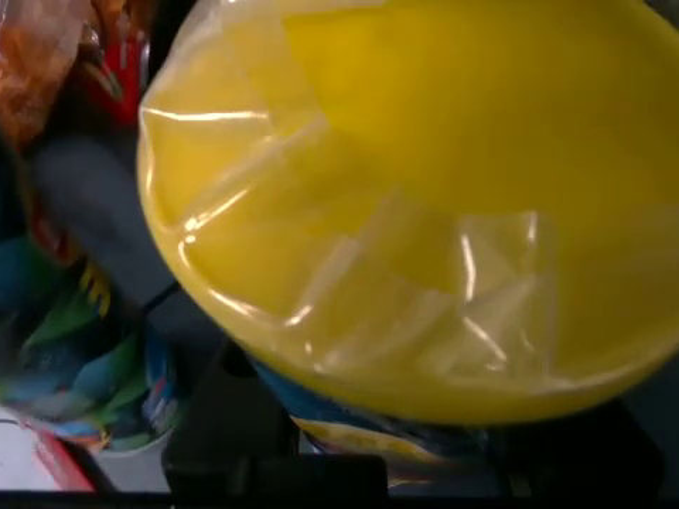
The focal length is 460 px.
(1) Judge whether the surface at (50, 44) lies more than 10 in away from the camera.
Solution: Yes
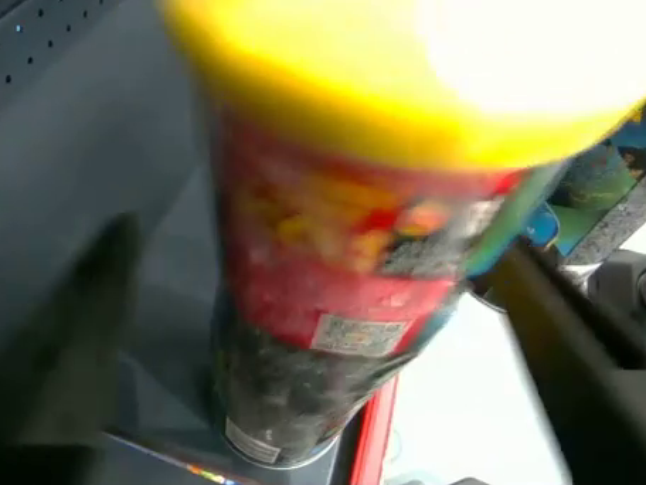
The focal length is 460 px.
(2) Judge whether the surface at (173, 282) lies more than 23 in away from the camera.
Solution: No
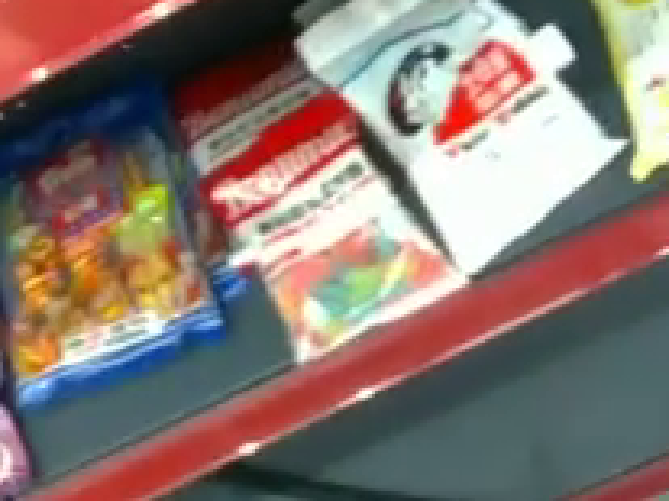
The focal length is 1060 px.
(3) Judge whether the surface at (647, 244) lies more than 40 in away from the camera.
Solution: No
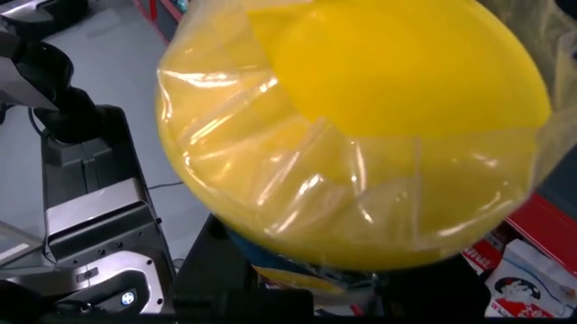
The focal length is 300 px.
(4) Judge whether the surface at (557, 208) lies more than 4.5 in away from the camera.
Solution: Yes
